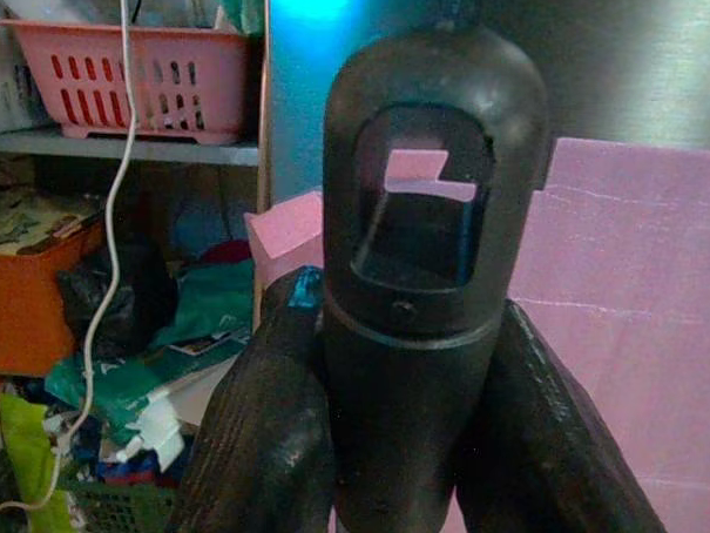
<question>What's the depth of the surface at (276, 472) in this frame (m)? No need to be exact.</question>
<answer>around 0.05 metres</answer>
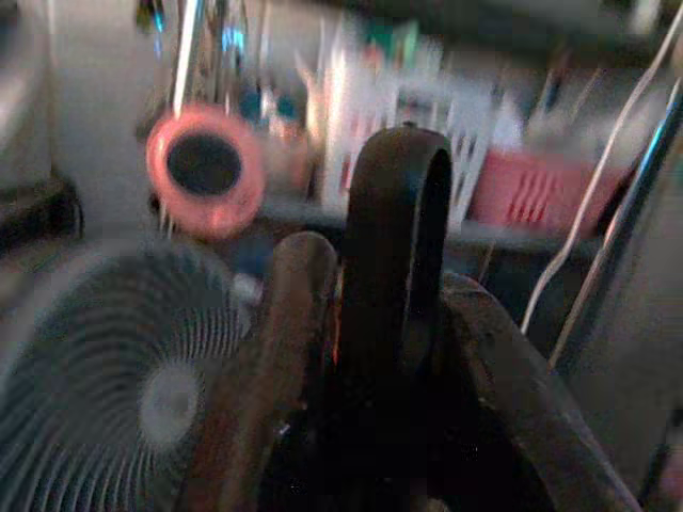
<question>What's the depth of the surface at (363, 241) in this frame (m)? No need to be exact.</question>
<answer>around 0.06 metres</answer>
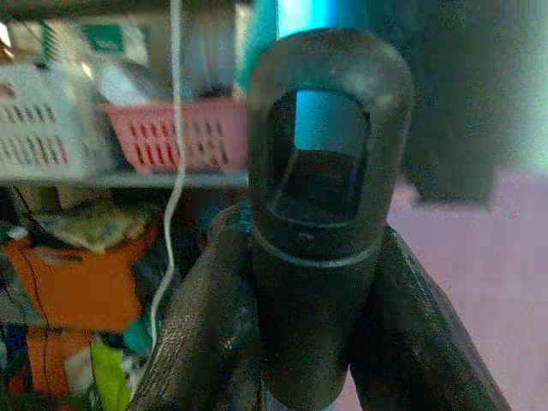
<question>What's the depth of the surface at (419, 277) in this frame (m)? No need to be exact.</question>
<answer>around 0.06 metres</answer>
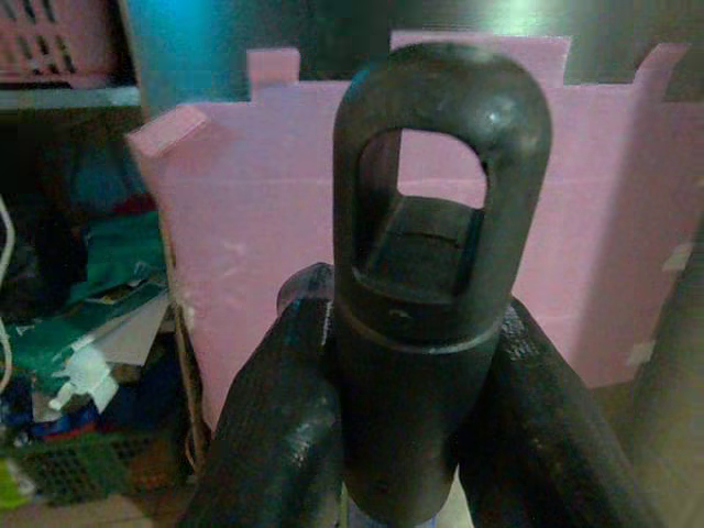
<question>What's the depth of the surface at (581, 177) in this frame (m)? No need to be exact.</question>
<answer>around 0.40 metres</answer>
